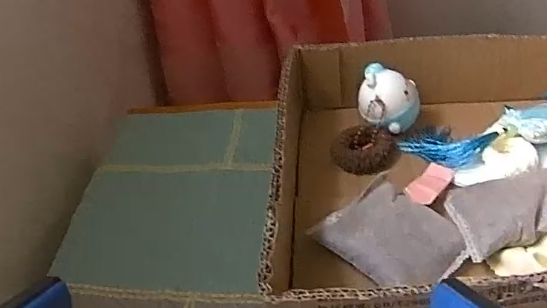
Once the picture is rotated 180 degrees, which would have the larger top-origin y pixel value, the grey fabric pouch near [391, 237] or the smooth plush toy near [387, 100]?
the smooth plush toy
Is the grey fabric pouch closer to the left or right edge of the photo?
right
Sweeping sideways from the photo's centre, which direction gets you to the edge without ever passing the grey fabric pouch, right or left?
left
